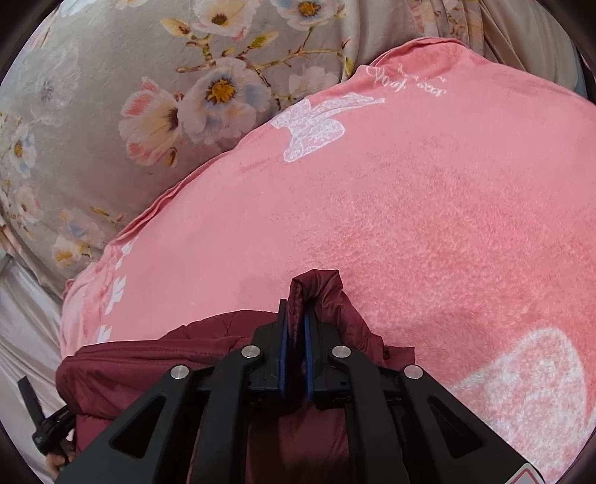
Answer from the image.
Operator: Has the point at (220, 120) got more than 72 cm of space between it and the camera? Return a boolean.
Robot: False
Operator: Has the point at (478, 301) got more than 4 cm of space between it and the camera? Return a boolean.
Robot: True
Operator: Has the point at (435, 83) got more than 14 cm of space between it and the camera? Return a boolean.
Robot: True
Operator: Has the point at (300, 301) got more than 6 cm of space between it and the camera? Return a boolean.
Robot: True
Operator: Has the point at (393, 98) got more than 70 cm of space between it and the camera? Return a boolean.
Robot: False
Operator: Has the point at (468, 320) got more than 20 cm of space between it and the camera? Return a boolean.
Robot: False
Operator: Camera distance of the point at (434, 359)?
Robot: 8.9 cm
